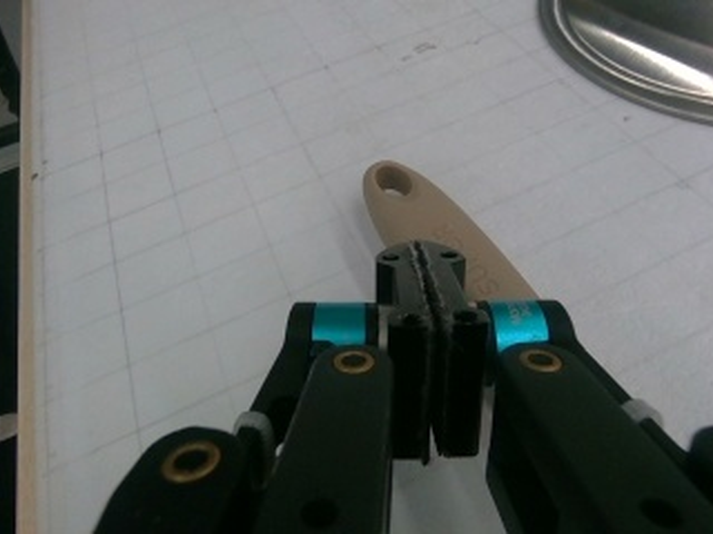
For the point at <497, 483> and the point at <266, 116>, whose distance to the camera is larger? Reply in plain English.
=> I think the point at <266, 116>.
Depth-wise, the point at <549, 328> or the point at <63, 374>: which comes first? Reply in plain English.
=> Pretty sure it's the point at <549, 328>.
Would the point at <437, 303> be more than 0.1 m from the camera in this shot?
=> No.
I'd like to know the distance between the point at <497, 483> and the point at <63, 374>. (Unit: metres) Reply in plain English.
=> It's about 0.120 m.
